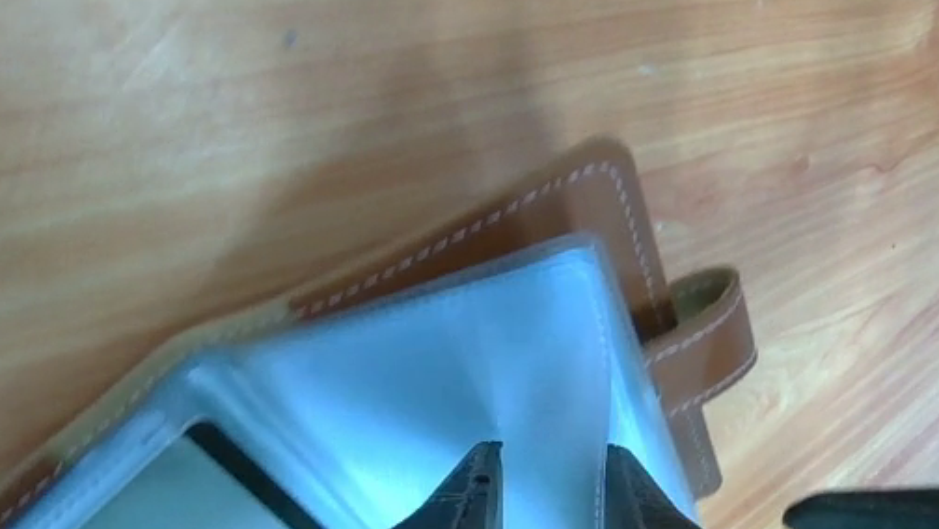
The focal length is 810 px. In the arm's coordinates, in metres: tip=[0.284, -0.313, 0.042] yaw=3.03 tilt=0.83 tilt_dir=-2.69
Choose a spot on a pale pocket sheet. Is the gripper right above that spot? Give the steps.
Pale pocket sheet: pixel (498, 356)
Spot straight below the gripper: (540, 452)
Offset right in the image ≈ -0.004 m
Offset up in the image ≈ 0.019 m
Image right, in the arm's axes = (cos(yaw), sin(yaw)) = (cos(3.03), sin(3.03)) = (-0.994, 0.111)
Image up, in the arm's axes = (-sin(yaw), cos(yaw)) = (-0.111, -0.994)
Move = offset right × image right + offset up × image up = -0.004 × (-0.994, 0.111) + 0.019 × (-0.111, -0.994) = (0.002, -0.019) m
Goal = tip + move = (0.284, -0.313) + (0.002, -0.019) = (0.286, -0.332) m
Length of the move = √(0.002² + (-0.019)²) = 0.019 m
Lined up (within 0.02 m)? 0.019 < 0.02, so yes
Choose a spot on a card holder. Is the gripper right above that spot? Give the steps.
Card holder: pixel (572, 217)
Spot straight below the gripper: (540, 452)
Offset right in the image ≈ 0.033 m
Offset up in the image ≈ 0.033 m
Image right, in the arm's axes = (cos(yaw), sin(yaw)) = (cos(3.03), sin(3.03)) = (-0.994, 0.111)
Image up, in the arm's axes = (-sin(yaw), cos(yaw)) = (-0.111, -0.994)
Move = offset right × image right + offset up × image up = 0.033 × (-0.994, 0.111) + 0.033 × (-0.111, -0.994) = (-0.036, -0.029) m
Goal = tip + move = (0.284, -0.313) + (-0.036, -0.029) = (0.248, -0.342) m
Length of the move = √((-0.036)² + (-0.029)²) = 0.046 m
Lined up (within 0.02 m)? 0.046 ≥ 0.02, so no
